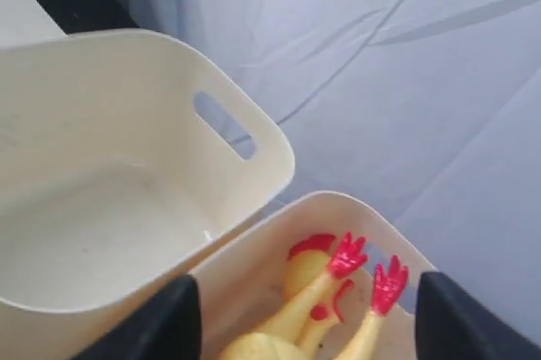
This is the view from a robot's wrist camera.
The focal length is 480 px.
the red comb at pixel 321,243 left/right of gripper = right
viewer distance to the red comb at pixel 321,243 = 417 mm
